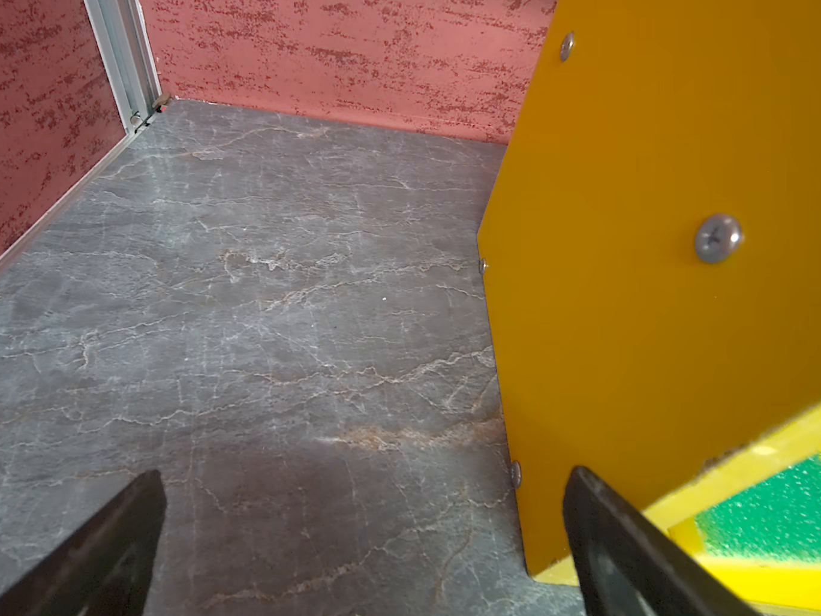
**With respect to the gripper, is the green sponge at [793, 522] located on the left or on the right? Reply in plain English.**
The answer is right.

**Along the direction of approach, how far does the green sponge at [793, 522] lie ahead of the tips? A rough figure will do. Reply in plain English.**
Close to 4cm.

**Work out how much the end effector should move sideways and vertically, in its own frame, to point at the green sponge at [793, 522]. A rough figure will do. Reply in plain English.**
Move the gripper 17cm to the right and 7cm down.

